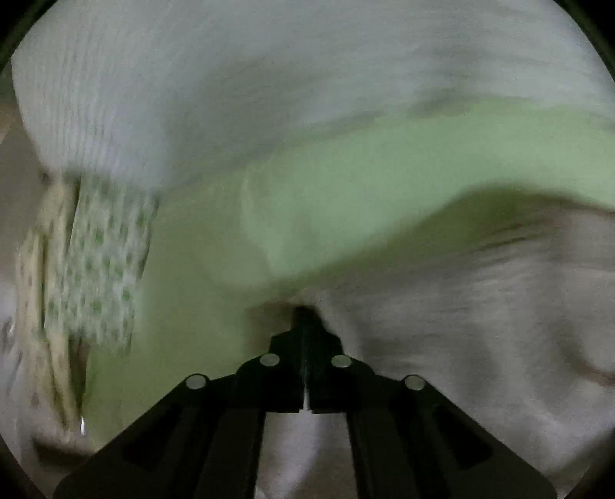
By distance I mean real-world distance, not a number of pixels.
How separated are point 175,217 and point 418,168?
25.4cm

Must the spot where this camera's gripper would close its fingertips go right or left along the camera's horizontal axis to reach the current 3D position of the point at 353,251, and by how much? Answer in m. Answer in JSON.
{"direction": "right", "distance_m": 0.023}

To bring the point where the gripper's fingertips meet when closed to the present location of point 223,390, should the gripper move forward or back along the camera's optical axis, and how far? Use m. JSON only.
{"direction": "back", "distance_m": 0.060}

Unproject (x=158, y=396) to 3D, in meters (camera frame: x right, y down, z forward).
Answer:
(-0.200, 0.189, 0.235)

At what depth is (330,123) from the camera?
0.379ft

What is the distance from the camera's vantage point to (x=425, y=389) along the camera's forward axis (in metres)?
0.061

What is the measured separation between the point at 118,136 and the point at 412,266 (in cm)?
24.2

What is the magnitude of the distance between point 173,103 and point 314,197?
0.110 m

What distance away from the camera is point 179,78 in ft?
0.290

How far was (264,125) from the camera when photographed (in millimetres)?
127

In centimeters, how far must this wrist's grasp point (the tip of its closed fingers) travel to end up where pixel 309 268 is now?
3.0

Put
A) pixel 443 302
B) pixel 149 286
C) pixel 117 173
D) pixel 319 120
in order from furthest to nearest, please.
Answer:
pixel 149 286, pixel 117 173, pixel 319 120, pixel 443 302

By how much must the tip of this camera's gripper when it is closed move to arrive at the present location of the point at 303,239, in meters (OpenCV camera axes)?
(-0.003, -0.047, 0.008)

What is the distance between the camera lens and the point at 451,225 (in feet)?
0.301

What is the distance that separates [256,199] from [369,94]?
10.3 centimetres

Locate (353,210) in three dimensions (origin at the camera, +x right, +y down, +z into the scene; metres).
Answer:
(0.024, -0.024, 0.120)

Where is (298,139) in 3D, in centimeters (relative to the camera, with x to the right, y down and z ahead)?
(-0.5, -7.2, 13.4)

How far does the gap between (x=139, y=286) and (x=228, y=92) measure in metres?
0.326

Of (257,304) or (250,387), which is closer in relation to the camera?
(250,387)

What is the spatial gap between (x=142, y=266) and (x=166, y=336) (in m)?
0.135

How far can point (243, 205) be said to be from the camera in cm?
17.1

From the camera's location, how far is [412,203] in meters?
0.102

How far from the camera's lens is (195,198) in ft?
0.718

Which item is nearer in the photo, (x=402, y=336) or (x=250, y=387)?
(x=250, y=387)

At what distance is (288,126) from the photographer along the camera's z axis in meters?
0.125

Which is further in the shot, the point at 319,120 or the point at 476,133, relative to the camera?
the point at 319,120

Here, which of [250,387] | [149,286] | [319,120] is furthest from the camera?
[149,286]
